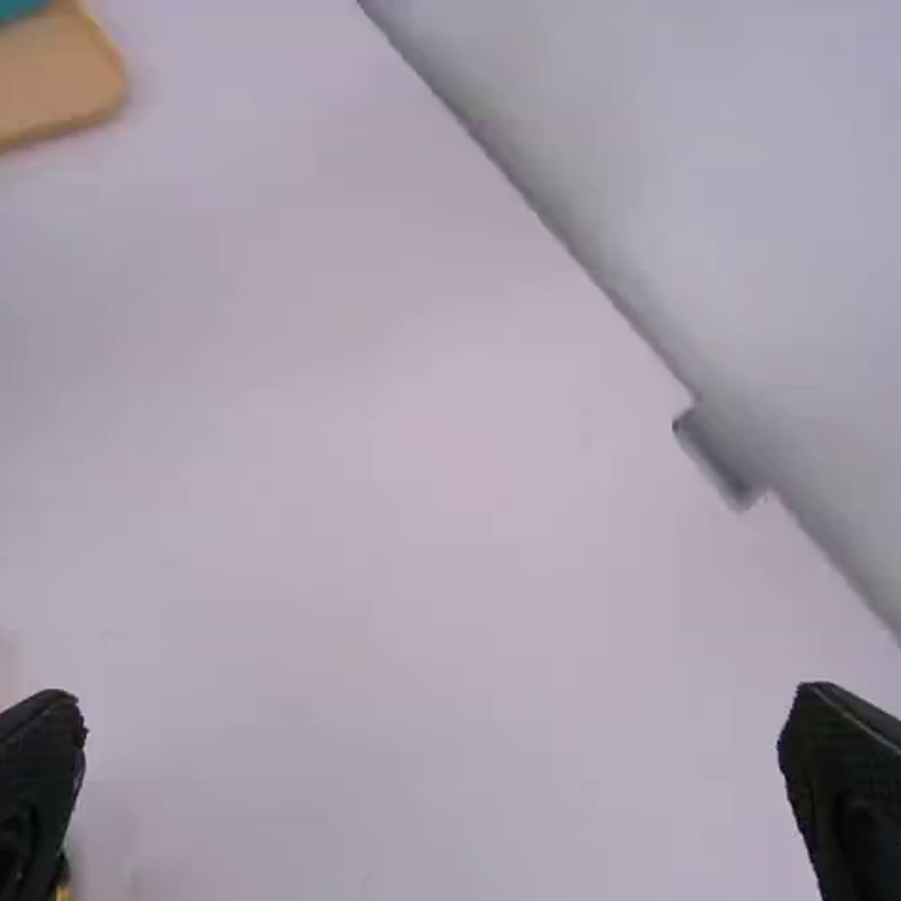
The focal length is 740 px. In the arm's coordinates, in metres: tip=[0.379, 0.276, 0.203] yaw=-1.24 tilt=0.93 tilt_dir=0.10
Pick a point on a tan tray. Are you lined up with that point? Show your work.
Tan tray: pixel (19, 111)
Going straight down, the gripper lands at: (271, 782)
Error right in the picture ≈ -0.162 m
Error up in the picture ≈ 0.324 m
Picture right, in the arm's axes = (cos(yaw), sin(yaw)) = (cos(-1.24), sin(-1.24)) = (0.325, -0.946)
Picture up, in the arm's axes = (-sin(yaw), cos(yaw)) = (0.946, 0.325)
Move = error right * picture right + error up * picture up = -0.162 * (0.325, -0.946) + 0.324 * (0.946, 0.325) = (0.254, 0.259) m
Goal = tip + move = (0.379, 0.276) + (0.254, 0.259) = (0.633, 0.535) m
Length of the move = sqrt(0.254^2 + 0.259^2) = 0.363 m
Lined up (within 0.02 m)? 0.363 >= 0.02, so no
